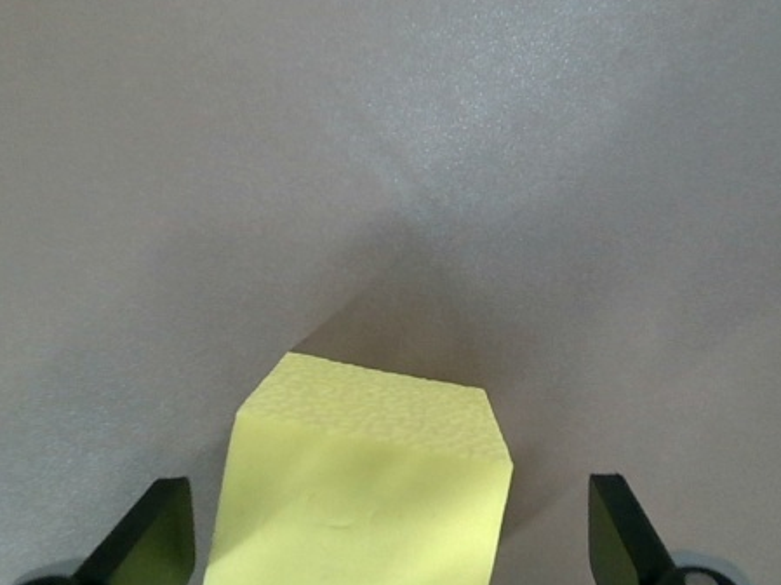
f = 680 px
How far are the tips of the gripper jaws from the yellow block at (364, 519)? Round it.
1 inch
